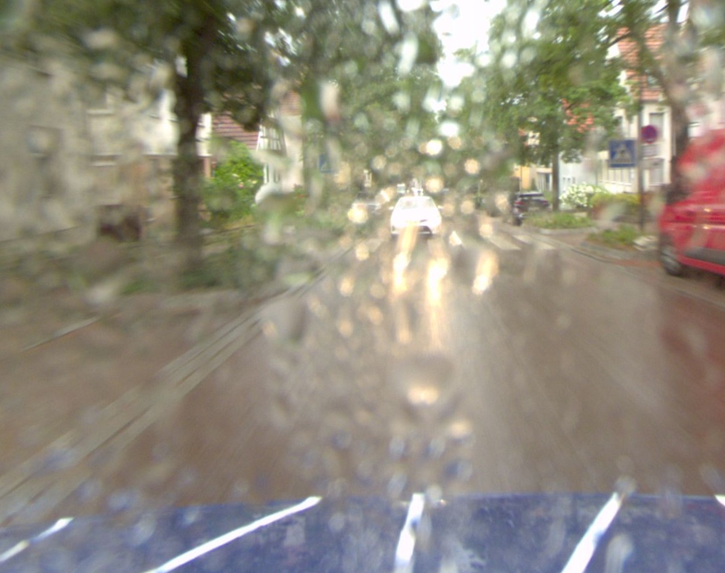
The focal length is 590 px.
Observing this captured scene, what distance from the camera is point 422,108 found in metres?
42.8

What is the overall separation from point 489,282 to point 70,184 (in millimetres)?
9719

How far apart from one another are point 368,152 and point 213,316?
35.7 meters

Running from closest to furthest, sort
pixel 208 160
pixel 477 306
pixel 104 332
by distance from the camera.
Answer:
pixel 104 332, pixel 477 306, pixel 208 160

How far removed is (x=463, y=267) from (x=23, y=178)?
9223 mm

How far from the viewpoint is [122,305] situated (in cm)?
861

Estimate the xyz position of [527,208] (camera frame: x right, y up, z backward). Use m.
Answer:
(7.56, 3.51, -25.70)

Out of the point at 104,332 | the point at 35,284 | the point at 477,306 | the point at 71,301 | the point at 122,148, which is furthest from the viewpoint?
the point at 122,148

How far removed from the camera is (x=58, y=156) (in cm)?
1354

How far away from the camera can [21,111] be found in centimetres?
1202

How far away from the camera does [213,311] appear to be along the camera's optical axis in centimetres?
843

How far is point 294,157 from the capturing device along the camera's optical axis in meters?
50.9

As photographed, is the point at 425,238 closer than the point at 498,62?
No

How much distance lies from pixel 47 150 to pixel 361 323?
9.36 meters

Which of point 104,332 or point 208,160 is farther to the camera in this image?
point 208,160

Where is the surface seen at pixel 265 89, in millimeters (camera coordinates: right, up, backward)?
(-2106, 4415, -12984)

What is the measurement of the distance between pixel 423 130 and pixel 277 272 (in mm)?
33779

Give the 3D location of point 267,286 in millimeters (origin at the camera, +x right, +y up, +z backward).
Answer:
(-1413, 46, -9607)

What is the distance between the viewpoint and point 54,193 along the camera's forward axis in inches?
533

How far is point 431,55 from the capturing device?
9.86 metres

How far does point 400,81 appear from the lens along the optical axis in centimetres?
4251

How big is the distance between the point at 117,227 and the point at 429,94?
3022cm

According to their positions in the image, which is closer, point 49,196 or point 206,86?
point 206,86
